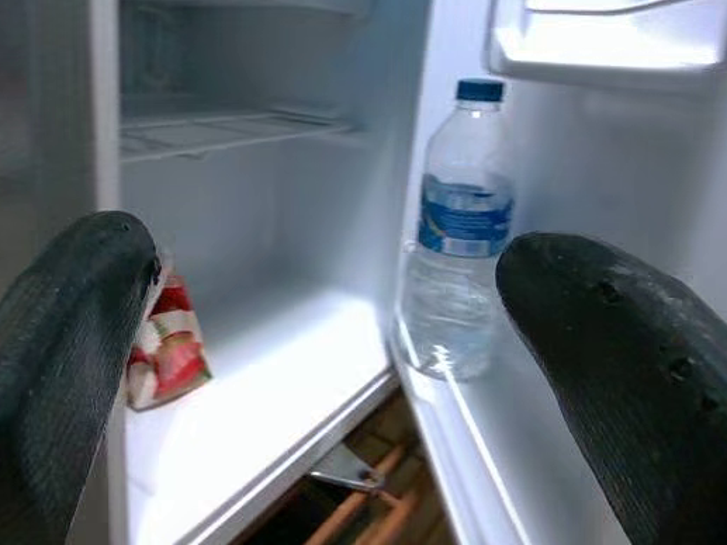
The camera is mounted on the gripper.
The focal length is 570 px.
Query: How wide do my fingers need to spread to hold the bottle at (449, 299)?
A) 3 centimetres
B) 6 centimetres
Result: B)
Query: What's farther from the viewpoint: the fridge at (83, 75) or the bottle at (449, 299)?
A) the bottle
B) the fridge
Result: A)
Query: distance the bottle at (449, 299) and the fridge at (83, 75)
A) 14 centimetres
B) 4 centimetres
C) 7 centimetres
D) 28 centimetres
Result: D)
